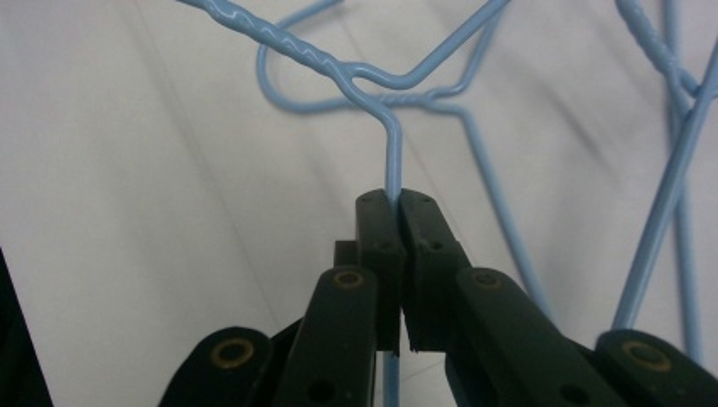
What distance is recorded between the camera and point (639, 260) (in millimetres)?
163

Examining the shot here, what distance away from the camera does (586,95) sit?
0.572 ft

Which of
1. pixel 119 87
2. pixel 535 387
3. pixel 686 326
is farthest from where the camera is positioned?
pixel 119 87

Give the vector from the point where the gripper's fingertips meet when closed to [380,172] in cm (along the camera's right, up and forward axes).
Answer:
(0.2, 2.1, 6.3)

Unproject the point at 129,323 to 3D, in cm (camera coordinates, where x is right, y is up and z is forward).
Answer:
(-10.8, -5.7, 17.2)

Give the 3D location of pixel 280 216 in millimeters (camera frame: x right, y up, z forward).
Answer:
(-37, -6, 175)

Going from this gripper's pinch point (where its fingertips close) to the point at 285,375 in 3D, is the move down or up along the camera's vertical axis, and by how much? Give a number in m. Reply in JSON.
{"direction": "down", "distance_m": 0.016}

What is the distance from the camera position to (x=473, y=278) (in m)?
0.071

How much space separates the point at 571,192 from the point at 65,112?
25.4cm

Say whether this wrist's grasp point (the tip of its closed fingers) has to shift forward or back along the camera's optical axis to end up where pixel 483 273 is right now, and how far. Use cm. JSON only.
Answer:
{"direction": "back", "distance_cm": 4.0}

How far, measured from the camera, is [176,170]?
181 millimetres

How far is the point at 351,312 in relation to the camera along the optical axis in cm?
6.2

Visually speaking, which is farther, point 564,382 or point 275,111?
point 275,111

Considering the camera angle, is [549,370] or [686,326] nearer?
[549,370]

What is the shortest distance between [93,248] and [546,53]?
0.240 m

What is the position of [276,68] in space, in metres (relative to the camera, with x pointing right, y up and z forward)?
(-0.041, 0.067, 0.185)

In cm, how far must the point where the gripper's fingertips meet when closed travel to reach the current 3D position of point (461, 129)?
8.6

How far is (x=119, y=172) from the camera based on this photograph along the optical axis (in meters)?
0.183

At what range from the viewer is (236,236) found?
0.175 metres

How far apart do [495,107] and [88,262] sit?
0.210 meters

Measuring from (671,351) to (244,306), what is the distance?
0.154 metres

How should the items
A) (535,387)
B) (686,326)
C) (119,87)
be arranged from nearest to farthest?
(535,387) < (686,326) < (119,87)

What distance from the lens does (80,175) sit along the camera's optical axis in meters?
0.184

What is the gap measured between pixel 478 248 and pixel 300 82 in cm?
11.7

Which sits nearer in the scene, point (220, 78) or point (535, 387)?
point (535, 387)

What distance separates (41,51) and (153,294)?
0.472 ft

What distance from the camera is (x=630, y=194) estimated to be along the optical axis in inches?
6.58
